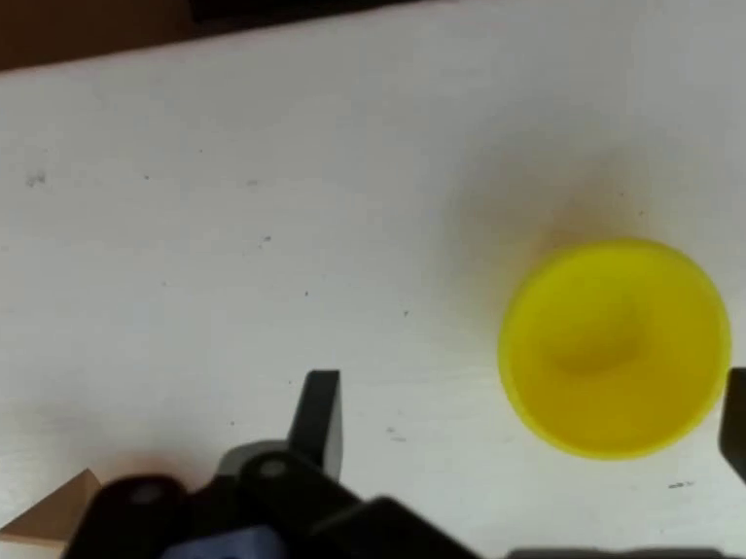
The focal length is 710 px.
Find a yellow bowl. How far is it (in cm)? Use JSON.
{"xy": [616, 327], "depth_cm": 20.7}
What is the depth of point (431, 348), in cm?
21.7
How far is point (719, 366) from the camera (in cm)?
18.3
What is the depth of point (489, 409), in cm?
22.1
